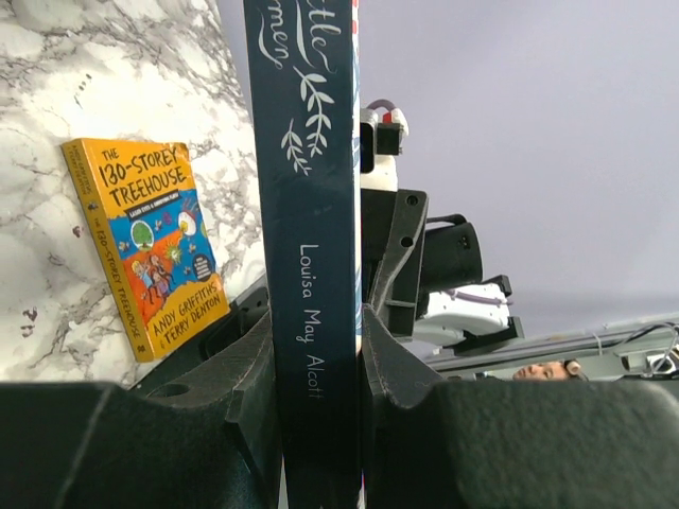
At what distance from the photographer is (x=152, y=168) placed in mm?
408

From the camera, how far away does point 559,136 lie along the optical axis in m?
0.683

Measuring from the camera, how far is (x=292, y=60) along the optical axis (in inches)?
3.29

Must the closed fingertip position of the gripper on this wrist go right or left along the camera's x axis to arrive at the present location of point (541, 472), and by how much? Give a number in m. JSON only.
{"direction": "right", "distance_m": 0.021}

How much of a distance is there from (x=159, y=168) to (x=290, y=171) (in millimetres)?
381

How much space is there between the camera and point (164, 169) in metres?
0.426

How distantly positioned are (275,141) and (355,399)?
0.215ft

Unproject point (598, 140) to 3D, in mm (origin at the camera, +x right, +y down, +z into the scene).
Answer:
(418, -195, 673)

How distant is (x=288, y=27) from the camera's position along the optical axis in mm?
82

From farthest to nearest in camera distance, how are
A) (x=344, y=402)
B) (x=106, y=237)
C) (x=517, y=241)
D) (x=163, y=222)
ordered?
(x=517, y=241) → (x=163, y=222) → (x=106, y=237) → (x=344, y=402)

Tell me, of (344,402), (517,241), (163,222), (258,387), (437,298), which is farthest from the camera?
(517,241)

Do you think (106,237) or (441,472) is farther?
(106,237)

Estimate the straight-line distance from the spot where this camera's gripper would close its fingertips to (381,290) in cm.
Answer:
8.5

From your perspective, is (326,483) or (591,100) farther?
(591,100)

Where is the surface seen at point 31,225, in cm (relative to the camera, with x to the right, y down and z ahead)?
(-22.7, -2.5, 30.0)

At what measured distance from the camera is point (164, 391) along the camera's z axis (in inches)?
2.83

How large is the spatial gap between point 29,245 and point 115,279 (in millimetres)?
72

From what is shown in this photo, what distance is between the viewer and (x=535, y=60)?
25.83 inches

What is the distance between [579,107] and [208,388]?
0.764 metres

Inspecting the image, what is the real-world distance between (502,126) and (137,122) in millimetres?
557

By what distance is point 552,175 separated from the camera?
0.705 metres

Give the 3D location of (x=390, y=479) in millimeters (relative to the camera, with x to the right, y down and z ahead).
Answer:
(7, 33, 62)

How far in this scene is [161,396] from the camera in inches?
2.72

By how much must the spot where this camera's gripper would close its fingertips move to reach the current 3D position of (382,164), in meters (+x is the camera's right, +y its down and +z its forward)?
(0.036, -0.089, 0.159)

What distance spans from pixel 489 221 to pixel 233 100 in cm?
49.2

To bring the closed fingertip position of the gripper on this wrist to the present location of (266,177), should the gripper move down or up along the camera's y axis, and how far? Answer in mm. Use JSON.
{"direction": "up", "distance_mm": 37}

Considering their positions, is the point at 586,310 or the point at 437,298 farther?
the point at 586,310
